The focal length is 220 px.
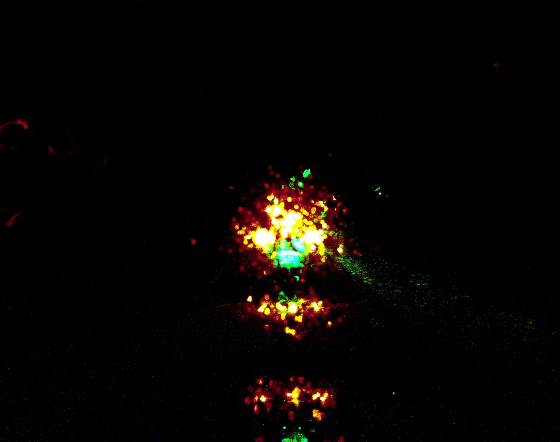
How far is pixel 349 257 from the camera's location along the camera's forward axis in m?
7.51

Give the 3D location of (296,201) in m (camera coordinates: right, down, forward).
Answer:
(3.84, -4.45, 50.12)

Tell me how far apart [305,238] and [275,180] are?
46698mm

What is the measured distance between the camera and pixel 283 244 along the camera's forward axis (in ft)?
19.1

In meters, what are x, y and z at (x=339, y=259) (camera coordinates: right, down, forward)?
(1.95, 1.25, 7.08)

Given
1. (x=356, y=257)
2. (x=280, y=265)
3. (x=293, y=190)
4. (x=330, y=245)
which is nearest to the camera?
(x=280, y=265)

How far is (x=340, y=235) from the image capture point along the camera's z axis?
1406 centimetres

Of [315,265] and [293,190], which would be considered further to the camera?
[293,190]

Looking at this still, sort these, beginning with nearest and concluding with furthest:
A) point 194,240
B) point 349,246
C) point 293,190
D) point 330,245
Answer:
point 349,246
point 330,245
point 194,240
point 293,190

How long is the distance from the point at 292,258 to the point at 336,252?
3.33m

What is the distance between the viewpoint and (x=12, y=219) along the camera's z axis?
10.3 m

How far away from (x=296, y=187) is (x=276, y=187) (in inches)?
188

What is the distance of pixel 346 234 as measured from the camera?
1262cm

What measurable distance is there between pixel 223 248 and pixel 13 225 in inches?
388

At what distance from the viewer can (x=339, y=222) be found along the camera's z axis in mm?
16338

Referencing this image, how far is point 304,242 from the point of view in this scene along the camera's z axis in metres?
5.83

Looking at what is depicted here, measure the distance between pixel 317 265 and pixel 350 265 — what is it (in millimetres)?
1174

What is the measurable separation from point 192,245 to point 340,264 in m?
9.34

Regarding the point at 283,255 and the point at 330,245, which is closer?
the point at 283,255

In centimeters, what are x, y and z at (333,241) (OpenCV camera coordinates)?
(300, 113, 1220)

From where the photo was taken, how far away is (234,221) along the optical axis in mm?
51946

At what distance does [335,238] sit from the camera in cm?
1366
